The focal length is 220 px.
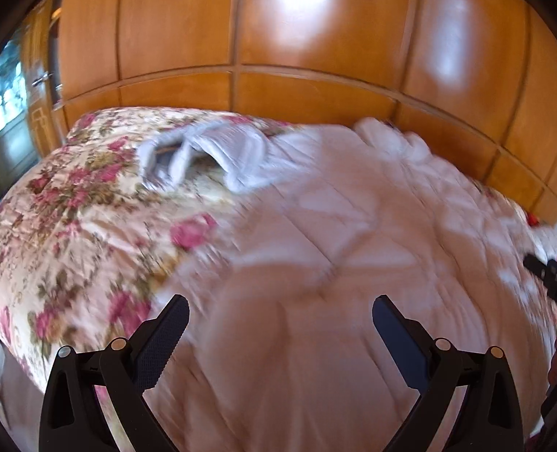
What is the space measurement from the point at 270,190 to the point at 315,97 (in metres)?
0.350

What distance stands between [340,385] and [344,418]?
20mm

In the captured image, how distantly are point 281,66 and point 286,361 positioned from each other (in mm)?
546

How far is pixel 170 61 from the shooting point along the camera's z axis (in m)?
0.424

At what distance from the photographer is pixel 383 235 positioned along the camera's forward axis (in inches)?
8.39

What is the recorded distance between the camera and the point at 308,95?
466 mm

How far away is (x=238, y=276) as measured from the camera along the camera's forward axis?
0.156m

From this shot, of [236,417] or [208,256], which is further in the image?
[208,256]

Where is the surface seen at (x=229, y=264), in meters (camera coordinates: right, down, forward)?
(-0.038, 0.029, 0.169)

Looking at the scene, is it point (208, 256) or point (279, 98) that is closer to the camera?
point (208, 256)

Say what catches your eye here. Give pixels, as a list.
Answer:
- floral bedspread (74, 229)
- cabinet door (41, 108)

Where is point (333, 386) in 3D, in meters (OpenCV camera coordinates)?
(0.029, 0.085, 0.095)

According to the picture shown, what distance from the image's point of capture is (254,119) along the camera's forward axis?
469mm

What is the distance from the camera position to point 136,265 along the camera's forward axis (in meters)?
0.199

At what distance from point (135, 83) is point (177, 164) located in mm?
508

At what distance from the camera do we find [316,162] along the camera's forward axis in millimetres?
326

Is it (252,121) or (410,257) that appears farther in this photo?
(252,121)

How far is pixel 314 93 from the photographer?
0.461 metres
